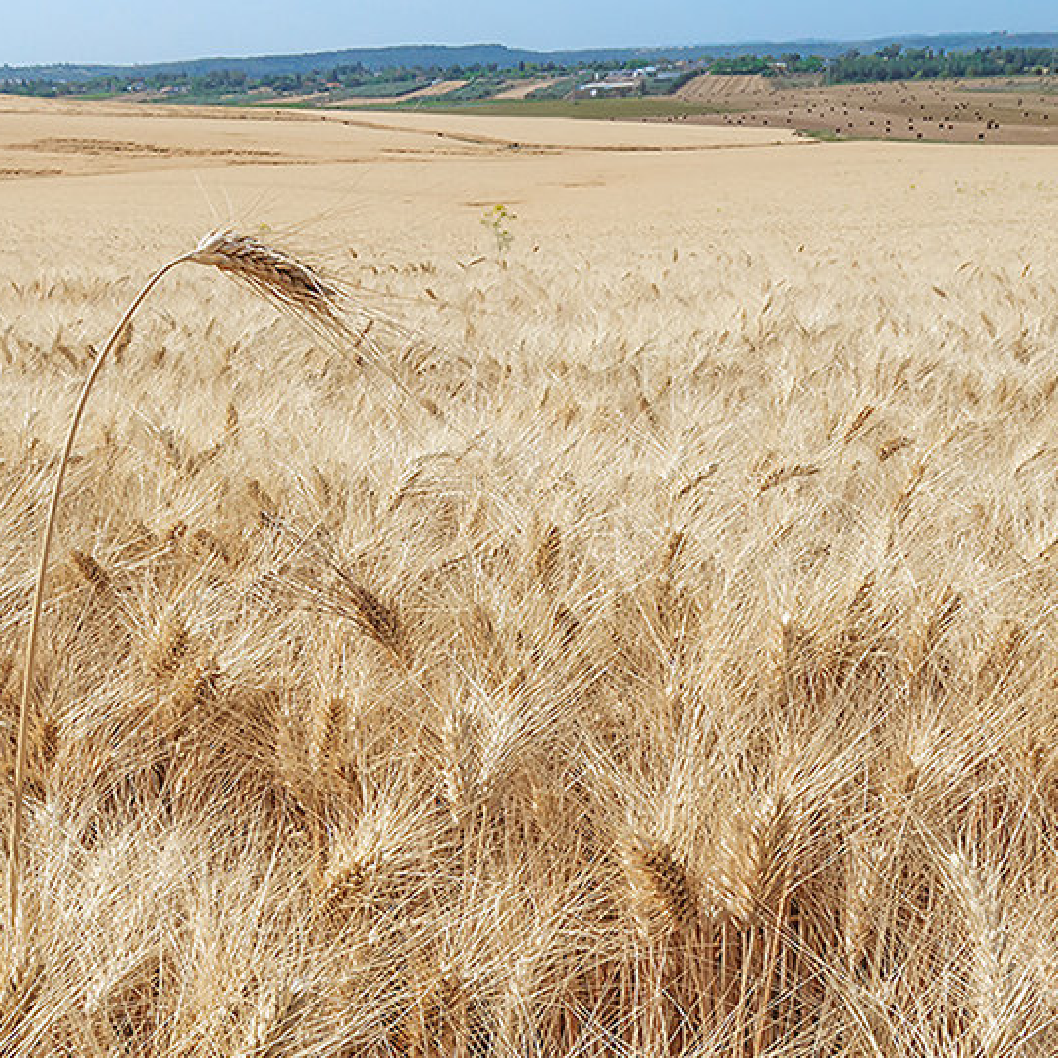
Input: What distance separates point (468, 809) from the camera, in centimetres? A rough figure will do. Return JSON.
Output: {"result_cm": 82}
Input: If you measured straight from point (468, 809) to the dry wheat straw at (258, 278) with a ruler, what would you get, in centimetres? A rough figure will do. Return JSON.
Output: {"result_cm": 32}
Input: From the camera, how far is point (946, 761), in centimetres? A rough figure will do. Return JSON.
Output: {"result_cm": 82}
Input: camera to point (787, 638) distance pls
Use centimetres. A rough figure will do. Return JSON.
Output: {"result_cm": 84}
